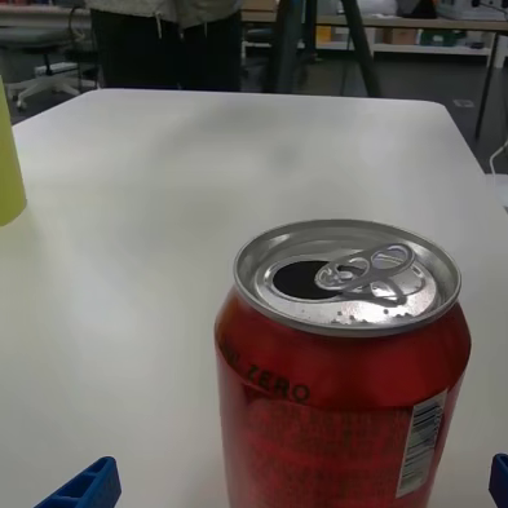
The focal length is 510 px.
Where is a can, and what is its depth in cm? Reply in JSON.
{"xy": [339, 379], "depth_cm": 11.2}
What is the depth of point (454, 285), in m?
0.122
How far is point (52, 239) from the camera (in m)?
0.410
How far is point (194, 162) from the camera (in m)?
0.575
